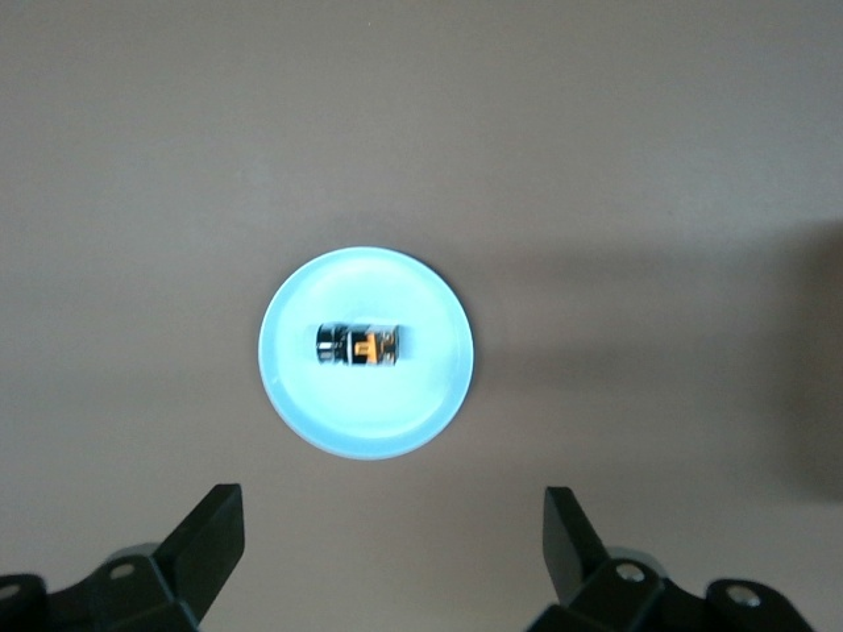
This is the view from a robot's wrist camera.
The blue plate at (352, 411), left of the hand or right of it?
Left.
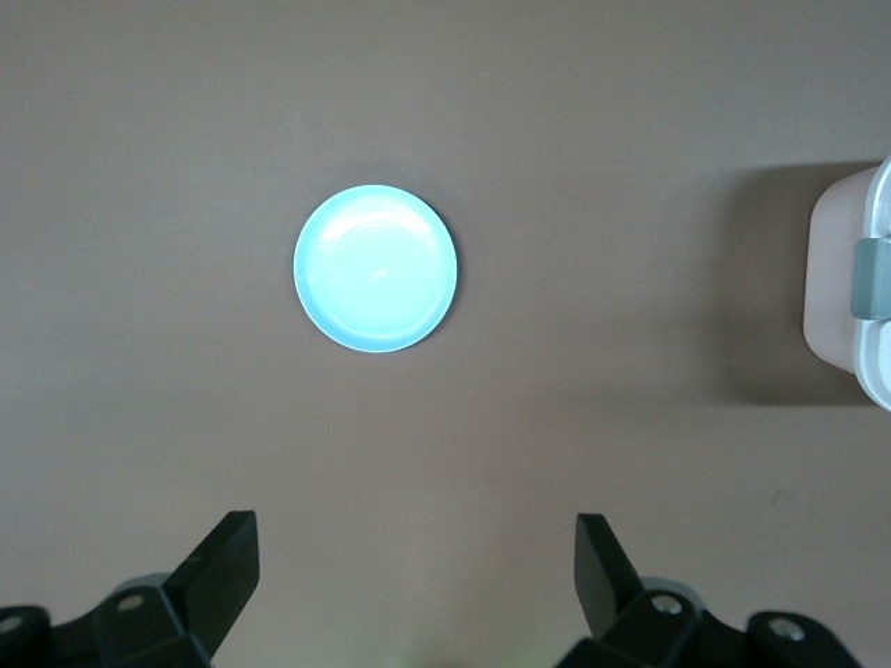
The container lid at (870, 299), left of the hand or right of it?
Right.
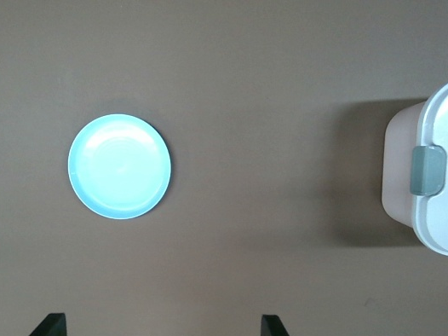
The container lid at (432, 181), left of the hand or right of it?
Right.
